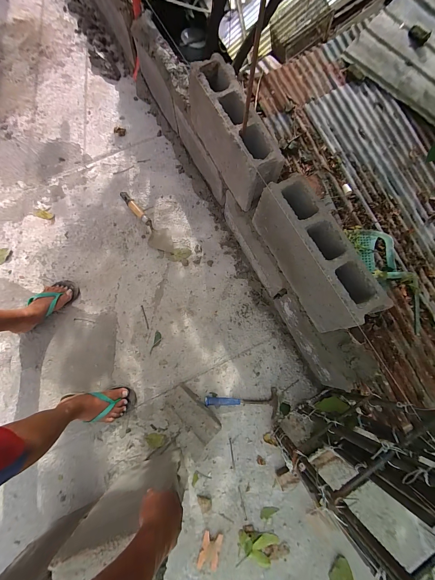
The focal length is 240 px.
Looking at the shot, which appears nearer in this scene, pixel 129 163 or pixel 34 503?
pixel 34 503

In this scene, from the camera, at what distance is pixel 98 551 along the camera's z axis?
18.14 inches

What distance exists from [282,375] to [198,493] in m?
0.50

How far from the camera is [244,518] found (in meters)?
0.82

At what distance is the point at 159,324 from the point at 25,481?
2.250 ft

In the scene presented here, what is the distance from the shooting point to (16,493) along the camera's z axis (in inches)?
32.00

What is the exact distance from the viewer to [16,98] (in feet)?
4.17

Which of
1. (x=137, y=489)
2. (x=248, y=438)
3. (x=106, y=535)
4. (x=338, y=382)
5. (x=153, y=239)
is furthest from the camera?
(x=153, y=239)

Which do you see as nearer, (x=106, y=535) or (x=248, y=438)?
(x=106, y=535)

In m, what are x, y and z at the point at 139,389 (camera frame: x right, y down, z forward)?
(-0.290, 0.370, 0.892)

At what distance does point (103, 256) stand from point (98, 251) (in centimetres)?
3.4

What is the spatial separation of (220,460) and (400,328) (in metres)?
2.28

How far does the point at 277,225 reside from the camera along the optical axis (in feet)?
2.07

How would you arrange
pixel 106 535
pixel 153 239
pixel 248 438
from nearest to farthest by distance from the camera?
pixel 106 535 < pixel 248 438 < pixel 153 239

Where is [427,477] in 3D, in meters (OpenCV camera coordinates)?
(0.312, 0.279, 0.356)

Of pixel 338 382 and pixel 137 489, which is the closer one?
pixel 137 489

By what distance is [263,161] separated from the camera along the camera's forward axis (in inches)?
24.60

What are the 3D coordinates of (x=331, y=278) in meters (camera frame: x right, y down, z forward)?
(0.254, -0.025, 0.532)

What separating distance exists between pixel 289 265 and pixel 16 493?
3.864ft

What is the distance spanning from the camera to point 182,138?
107.1 centimetres

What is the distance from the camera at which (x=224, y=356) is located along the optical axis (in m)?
0.92

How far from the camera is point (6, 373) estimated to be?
0.91 m

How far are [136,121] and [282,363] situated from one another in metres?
1.34
